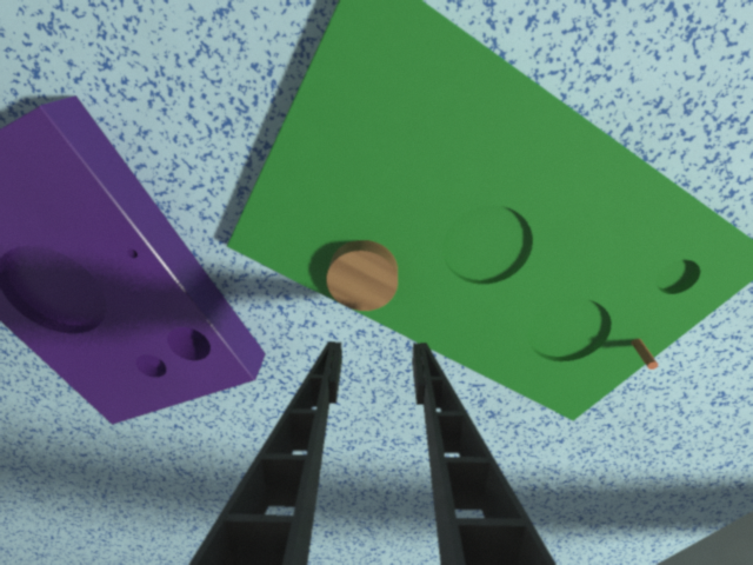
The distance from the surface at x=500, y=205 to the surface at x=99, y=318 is 7.2 inches.
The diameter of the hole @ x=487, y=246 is 1.4 inches.
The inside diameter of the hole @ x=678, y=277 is 0.7 inches.
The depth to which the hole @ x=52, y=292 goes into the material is 0.2 inches.
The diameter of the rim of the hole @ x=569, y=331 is 1.4 inches.
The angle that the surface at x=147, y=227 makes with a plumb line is 0 degrees.
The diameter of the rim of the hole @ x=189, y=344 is 0.8 inches.
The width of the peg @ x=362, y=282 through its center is 1.1 inches.
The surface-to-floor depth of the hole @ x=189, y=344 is 0.6 inches.
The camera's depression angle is 58 degrees.
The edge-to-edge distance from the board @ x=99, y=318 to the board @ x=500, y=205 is 0.8 inches.
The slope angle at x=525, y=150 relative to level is 0 degrees.
